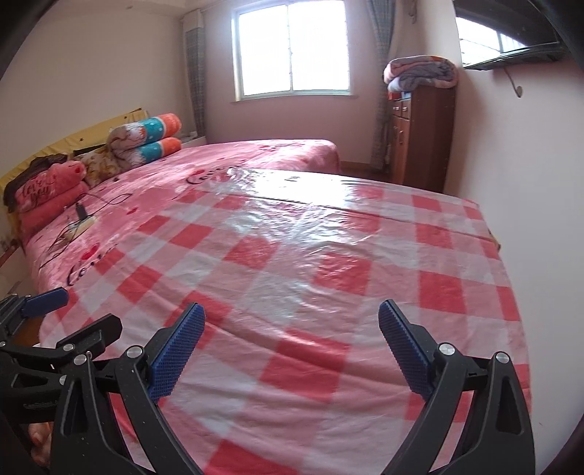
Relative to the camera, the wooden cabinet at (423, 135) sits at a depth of 112.6 cm.
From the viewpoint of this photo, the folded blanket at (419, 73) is 87.0 cm away.
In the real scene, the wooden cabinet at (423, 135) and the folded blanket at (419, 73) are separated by 40.5 cm, point to point.
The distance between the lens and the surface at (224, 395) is 13.5 cm.
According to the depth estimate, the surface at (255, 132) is 253.8 cm from the camera.
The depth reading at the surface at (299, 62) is 200.8 cm.
